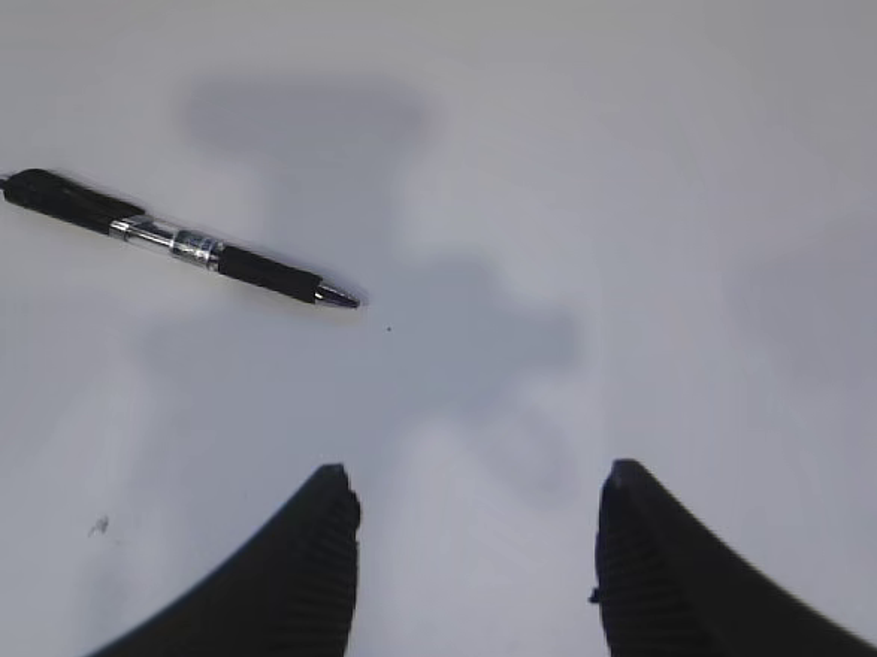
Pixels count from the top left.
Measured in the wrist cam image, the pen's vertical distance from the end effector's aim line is 6 mm up.
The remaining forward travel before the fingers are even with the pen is 182 mm.
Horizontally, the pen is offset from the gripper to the left.
